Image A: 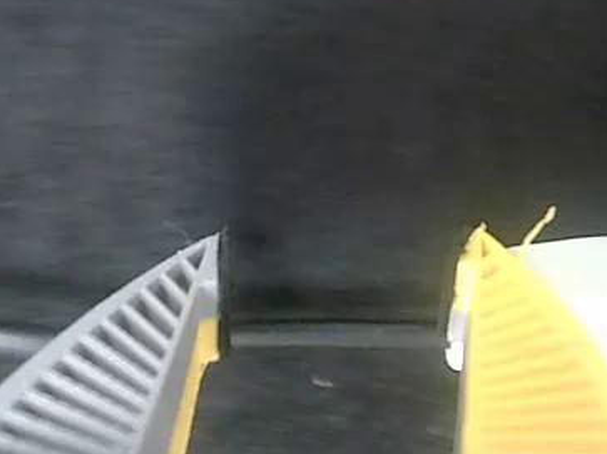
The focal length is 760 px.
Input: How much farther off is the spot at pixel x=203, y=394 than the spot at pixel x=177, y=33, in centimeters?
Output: Approximately 3.1 centimetres.
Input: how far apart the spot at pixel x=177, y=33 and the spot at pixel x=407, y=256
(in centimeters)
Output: I'd say 5.2 centimetres.
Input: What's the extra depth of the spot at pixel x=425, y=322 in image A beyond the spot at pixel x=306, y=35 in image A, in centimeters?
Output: By about 2.4 centimetres.
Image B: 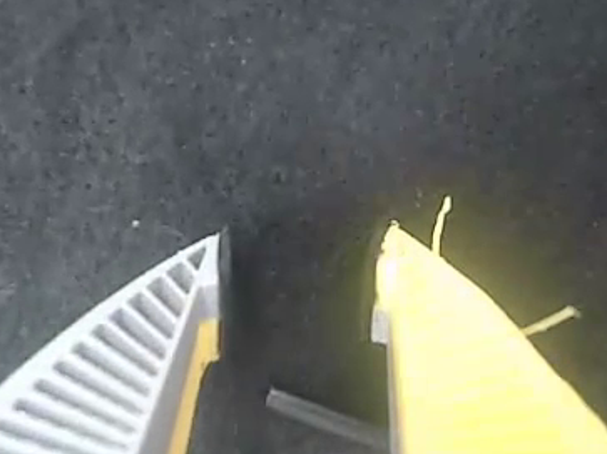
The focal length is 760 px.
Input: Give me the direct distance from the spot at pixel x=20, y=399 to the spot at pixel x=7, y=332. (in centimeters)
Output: Estimated: 3.2 centimetres.
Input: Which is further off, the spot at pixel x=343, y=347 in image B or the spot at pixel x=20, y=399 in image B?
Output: The spot at pixel x=343, y=347 in image B is more distant.
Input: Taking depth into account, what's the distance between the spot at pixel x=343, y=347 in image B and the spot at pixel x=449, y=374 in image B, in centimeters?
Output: Estimated: 3.4 centimetres.
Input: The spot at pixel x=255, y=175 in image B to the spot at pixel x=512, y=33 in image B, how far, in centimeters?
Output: I'd say 4.5 centimetres.
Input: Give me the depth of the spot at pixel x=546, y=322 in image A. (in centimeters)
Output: The spot at pixel x=546, y=322 in image A sits about 9.8 centimetres away.
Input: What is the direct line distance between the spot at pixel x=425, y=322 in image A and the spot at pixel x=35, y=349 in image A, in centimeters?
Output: 6.8 centimetres or so.
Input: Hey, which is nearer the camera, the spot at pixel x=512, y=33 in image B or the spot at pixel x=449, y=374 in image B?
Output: It looks like the spot at pixel x=449, y=374 in image B is nearer.
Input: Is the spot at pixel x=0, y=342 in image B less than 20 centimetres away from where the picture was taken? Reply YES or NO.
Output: YES
